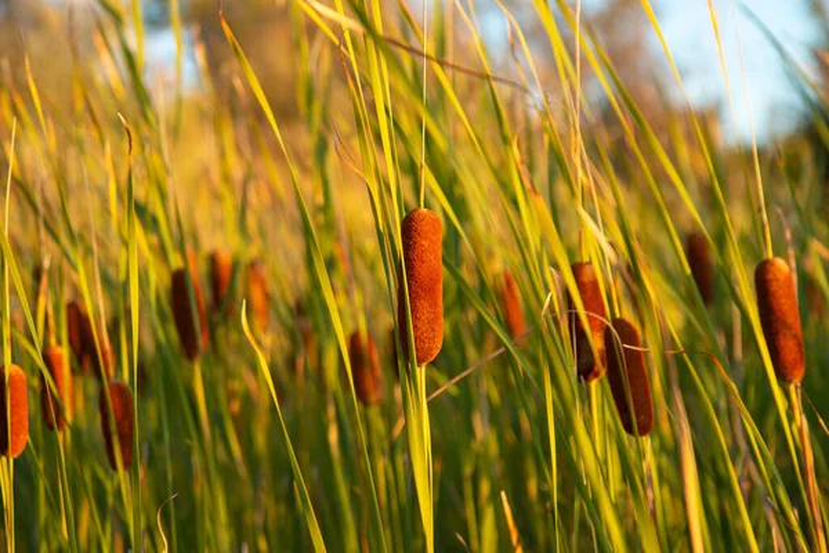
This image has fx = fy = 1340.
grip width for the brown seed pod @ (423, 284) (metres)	0.030
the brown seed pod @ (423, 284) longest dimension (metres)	0.110
